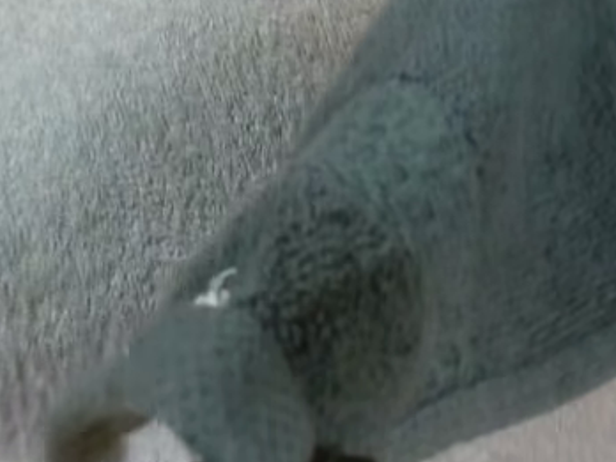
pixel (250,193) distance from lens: 41.1 cm
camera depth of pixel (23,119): 40.0 cm
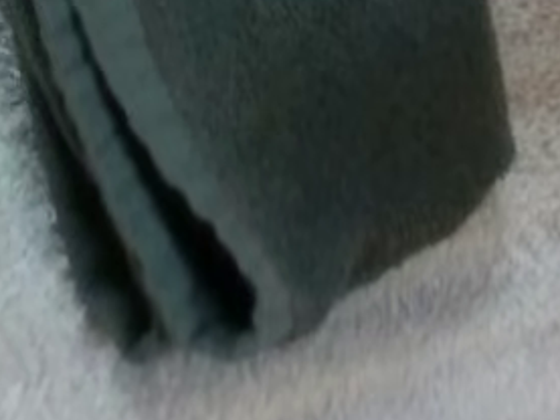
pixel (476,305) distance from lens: 36.8 cm
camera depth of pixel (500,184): 37.7 cm
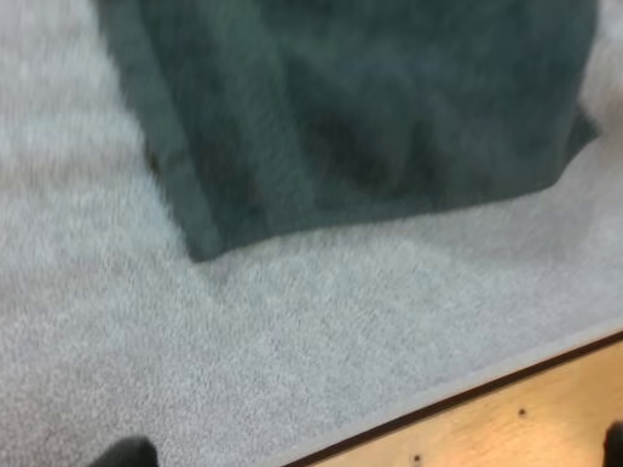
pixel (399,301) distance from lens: 35.9 cm
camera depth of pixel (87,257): 31.1 cm
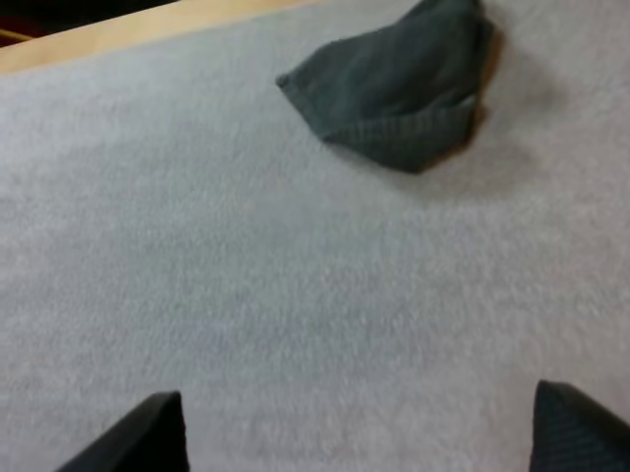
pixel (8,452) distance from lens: 48.3 cm
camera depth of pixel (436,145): 45.7 cm
